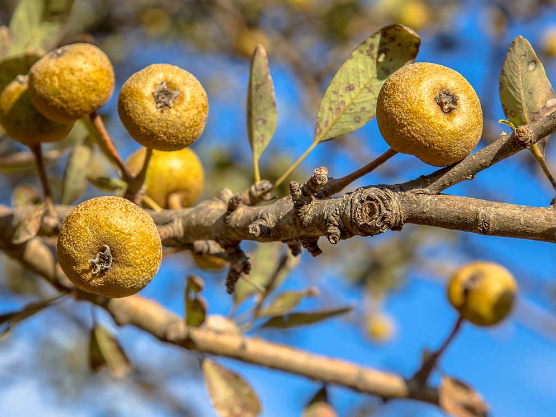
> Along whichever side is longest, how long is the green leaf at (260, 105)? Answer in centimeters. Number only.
4
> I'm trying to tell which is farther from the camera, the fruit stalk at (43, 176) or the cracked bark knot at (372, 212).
fruit stalk
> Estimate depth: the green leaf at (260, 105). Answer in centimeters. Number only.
28
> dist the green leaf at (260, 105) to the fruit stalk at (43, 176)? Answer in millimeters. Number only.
71
